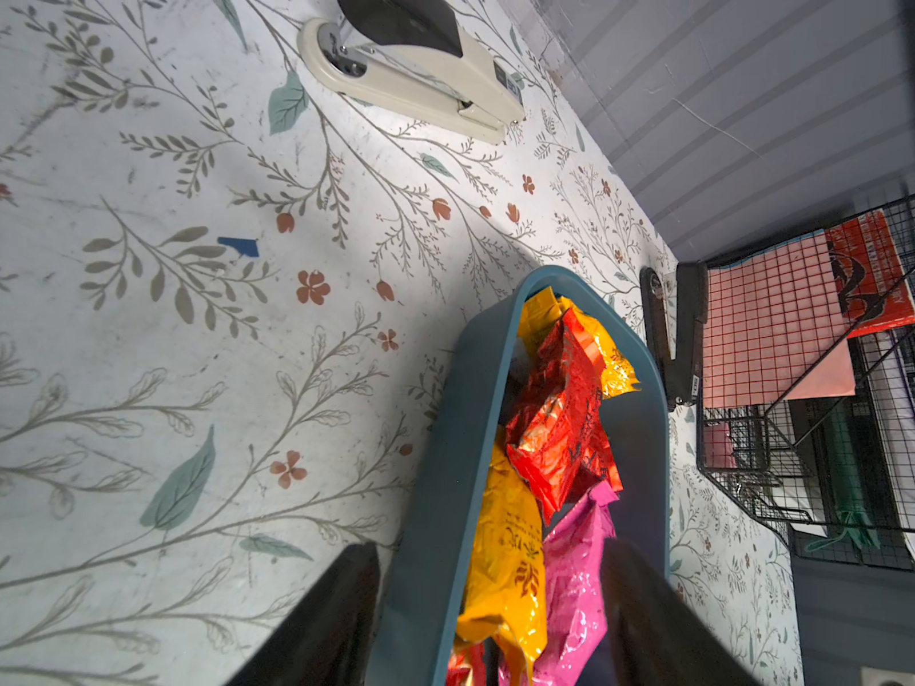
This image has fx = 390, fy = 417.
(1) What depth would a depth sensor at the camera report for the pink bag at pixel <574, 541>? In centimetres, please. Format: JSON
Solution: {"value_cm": 20.1}
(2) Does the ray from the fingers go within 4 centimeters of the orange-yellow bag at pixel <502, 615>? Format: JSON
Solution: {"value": false}
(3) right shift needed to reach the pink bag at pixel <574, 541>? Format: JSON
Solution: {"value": true}
